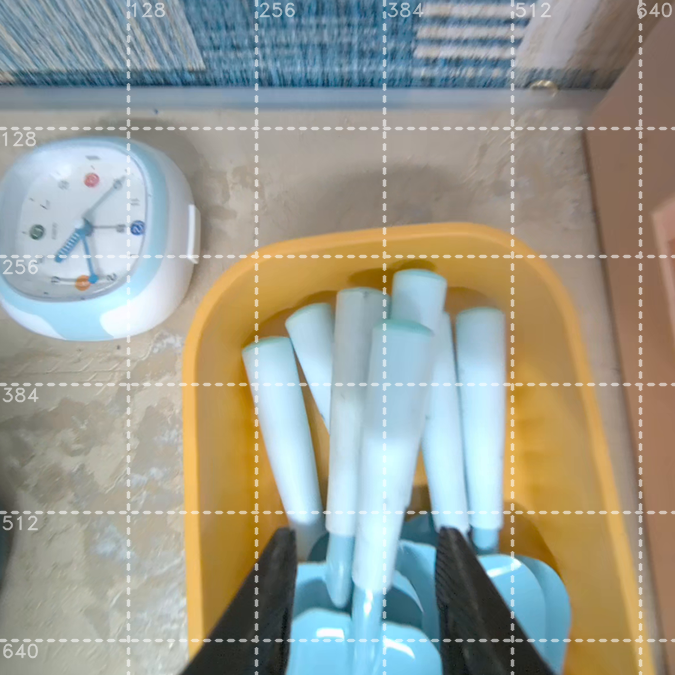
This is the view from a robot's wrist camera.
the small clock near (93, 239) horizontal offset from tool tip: left 15 cm
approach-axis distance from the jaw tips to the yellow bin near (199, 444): 6 cm
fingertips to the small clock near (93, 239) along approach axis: 14 cm
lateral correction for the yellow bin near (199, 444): left
